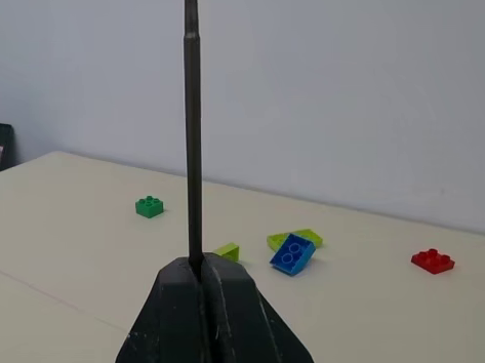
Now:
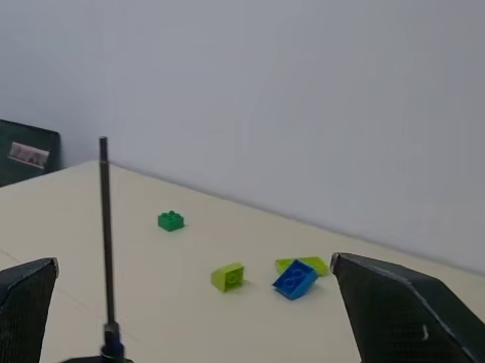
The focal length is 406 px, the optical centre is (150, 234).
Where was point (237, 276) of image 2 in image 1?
[232, 257]
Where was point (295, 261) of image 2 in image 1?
[290, 236]
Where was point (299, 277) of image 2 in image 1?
[297, 251]
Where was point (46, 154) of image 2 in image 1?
[0, 149]
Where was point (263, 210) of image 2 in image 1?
[241, 187]
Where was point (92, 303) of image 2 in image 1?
[81, 303]
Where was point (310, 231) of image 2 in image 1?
[293, 204]
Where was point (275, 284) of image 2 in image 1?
[272, 261]
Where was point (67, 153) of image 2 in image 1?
[23, 146]
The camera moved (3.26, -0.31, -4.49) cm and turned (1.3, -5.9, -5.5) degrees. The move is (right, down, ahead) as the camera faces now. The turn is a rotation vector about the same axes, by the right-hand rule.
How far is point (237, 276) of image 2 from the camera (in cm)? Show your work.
In image 1: (232, 257)
Lens distortion: small
Without the rotation = (232, 257) rotated by (-1.3, 5.9, 5.5) degrees = (274, 277)
Shift in x = 274 − 237 = 37 px
Pixels from centre = 274 − 150 = 124 px
Depth = (focal length × move right − pixels from centre × move ahead) / shift = (406 × 3.26 − 124 × (-4.49)) / 37 = (1323.56 − (-556.76)) / 37 = 1880.32 / 37 = 50.8 cm
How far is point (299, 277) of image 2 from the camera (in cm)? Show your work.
In image 1: (297, 251)
Lens distortion: small
Without the rotation = (297, 251) rotated by (-1.3, 5.9, 5.5) degrees = (344, 278)
Shift in x = 344 − 299 = 45 px
Pixels from centre = 344 − 150 = 194 px
Depth = (focal length × move right − pixels from centre × move ahead) / shift = (406 × 3.26 − 194 × (-4.49)) / 45 = (1323.56 − (-871.06)) / 45 = 2194.62 / 45 = 48.8 cm
